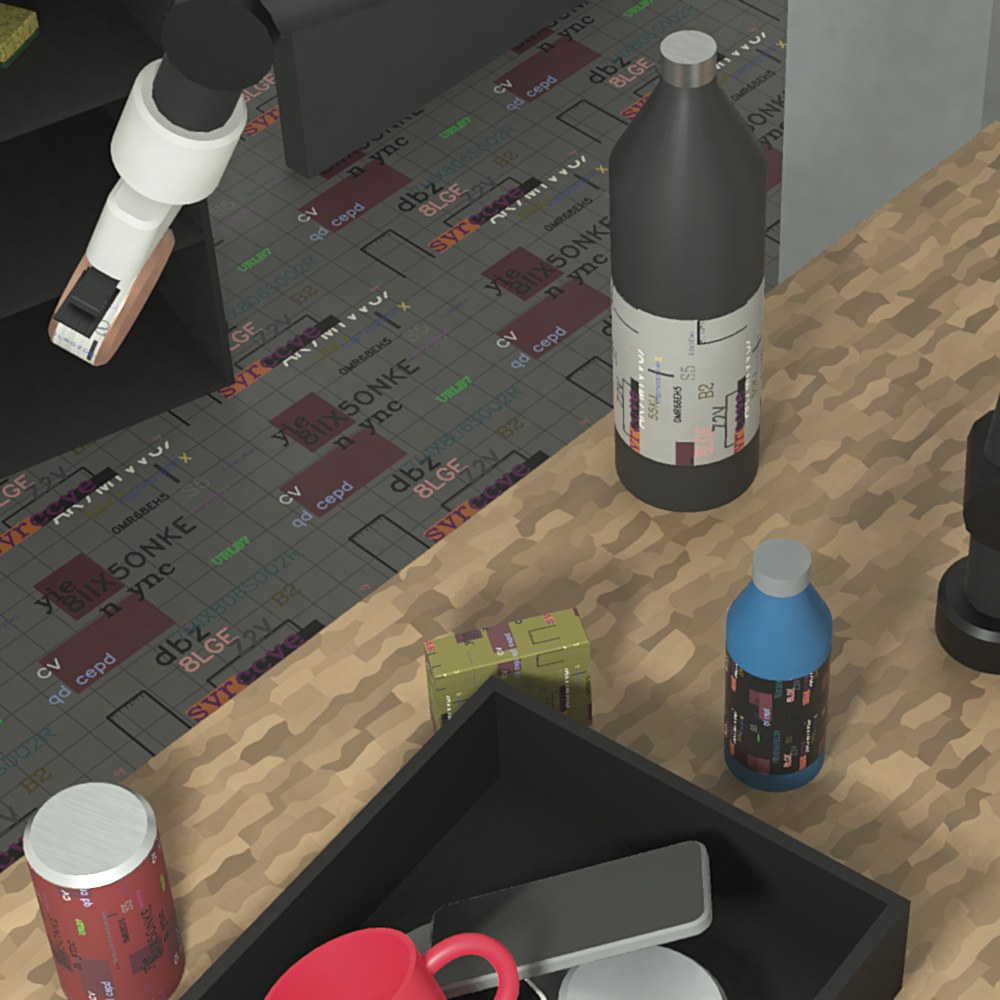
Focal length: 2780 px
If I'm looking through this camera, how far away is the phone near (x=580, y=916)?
~138cm
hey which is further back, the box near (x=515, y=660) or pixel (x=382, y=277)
pixel (x=382, y=277)
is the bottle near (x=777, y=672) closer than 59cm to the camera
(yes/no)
no
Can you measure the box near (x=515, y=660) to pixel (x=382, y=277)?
~157cm
